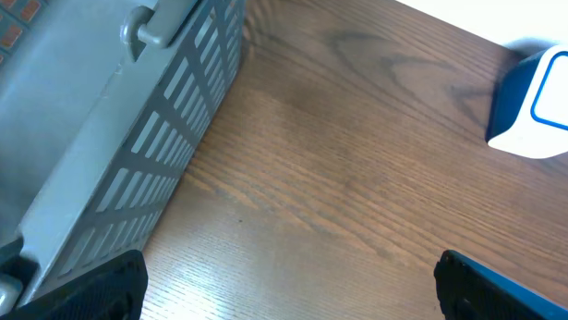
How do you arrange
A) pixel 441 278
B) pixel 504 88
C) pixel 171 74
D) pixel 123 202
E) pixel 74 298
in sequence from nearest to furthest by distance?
1. pixel 74 298
2. pixel 441 278
3. pixel 171 74
4. pixel 123 202
5. pixel 504 88

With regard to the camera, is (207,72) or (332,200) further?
(332,200)

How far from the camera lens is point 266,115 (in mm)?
397

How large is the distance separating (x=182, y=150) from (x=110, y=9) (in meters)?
0.252

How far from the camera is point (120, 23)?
0.394 m

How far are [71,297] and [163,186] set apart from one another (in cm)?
22.9

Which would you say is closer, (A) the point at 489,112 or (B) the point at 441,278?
(B) the point at 441,278

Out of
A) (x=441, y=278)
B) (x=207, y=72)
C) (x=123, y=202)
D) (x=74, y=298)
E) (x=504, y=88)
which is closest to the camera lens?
(x=74, y=298)

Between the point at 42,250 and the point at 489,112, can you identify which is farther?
the point at 489,112

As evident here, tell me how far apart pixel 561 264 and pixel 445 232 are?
0.560ft

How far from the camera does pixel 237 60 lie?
352 mm

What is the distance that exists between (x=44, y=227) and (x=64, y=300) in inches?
3.84

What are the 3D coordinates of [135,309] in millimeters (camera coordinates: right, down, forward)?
(-46, 47, 93)

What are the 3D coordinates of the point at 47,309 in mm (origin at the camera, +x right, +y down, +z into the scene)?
(-50, 32, 64)

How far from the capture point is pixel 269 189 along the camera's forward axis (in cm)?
38.3

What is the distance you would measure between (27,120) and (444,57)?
55.8 centimetres

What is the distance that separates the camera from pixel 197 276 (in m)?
0.361

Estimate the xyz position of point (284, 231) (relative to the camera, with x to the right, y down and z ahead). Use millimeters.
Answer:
(1, 90, 377)

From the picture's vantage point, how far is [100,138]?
0.150 meters

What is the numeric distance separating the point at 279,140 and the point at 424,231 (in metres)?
0.226

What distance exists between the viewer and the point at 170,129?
219mm

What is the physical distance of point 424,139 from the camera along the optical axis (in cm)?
40.8

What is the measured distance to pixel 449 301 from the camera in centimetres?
8.4
